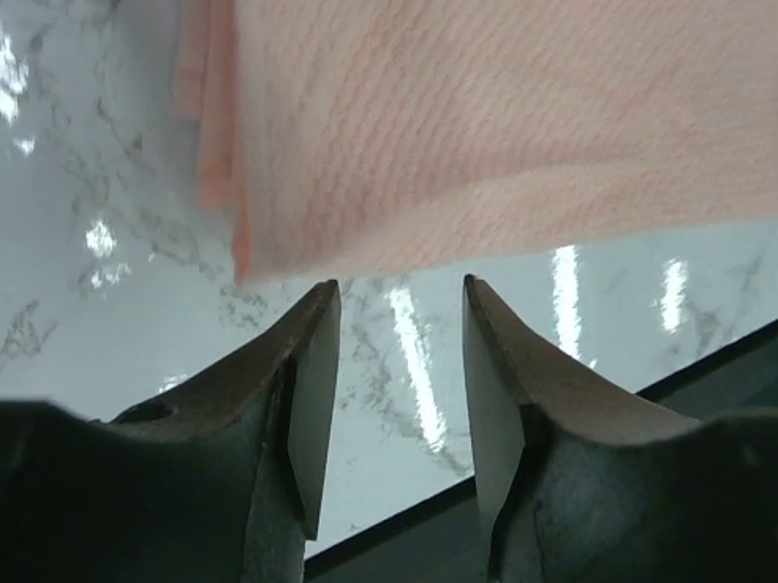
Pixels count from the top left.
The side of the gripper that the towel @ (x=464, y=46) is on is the right.
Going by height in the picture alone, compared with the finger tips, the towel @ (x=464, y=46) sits higher.
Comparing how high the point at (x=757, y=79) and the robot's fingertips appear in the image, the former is higher.
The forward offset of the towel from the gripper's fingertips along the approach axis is 6.5 centimetres.
